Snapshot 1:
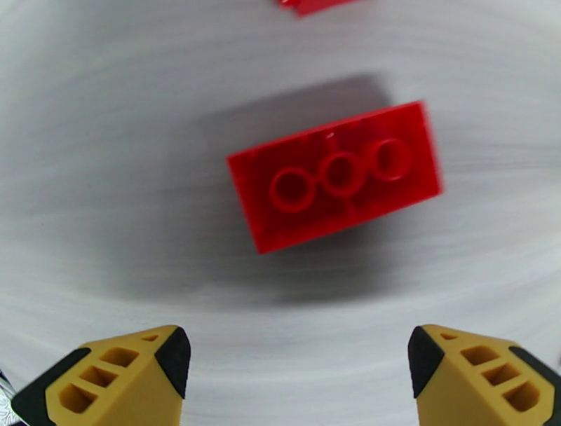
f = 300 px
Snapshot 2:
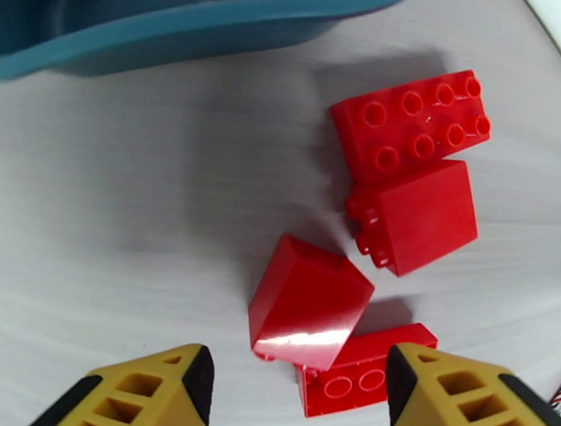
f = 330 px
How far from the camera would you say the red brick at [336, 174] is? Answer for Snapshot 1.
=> The camera is 0.09 metres from the red brick at [336, 174].
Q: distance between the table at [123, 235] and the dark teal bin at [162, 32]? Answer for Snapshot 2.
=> roughly 0.09 metres
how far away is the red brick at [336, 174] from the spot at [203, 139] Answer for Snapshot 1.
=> Roughly 0.05 metres in a straight line.
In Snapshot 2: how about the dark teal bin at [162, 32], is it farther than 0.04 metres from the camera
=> Yes
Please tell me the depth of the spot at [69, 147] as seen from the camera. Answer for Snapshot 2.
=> It's roughly 0.11 metres from the lens.
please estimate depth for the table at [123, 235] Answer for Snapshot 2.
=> It's roughly 0.12 metres from the lens.
